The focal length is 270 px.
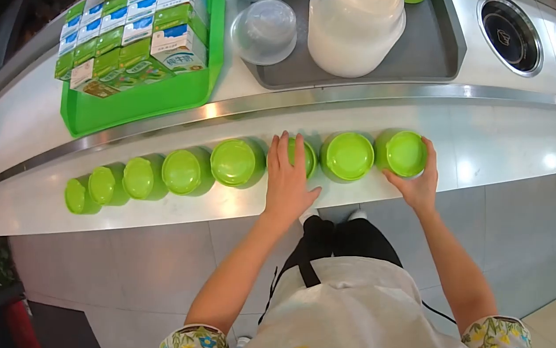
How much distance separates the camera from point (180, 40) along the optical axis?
1.176ft

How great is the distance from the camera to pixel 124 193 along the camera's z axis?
1.821ft

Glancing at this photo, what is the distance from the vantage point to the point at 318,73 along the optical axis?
441 millimetres

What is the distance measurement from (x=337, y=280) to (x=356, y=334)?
14.1 cm

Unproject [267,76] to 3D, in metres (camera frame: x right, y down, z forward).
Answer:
(-0.022, -0.170, 0.454)

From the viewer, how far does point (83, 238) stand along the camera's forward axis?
141.7cm

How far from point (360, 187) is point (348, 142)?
11.8 centimetres

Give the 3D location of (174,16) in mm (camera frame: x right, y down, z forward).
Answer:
(-174, -248, 359)

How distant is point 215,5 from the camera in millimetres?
436

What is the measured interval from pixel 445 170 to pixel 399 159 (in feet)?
0.515

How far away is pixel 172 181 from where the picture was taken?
544 millimetres

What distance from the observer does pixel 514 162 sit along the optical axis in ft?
1.664

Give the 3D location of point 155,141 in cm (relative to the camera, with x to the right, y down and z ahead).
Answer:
(-29.1, -7.7, 59.1)

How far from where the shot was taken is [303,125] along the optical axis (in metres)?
0.571

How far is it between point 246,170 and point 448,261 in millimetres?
404

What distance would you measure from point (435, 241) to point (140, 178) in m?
0.612

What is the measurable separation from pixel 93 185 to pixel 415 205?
0.726 meters

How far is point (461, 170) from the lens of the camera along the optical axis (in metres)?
0.527
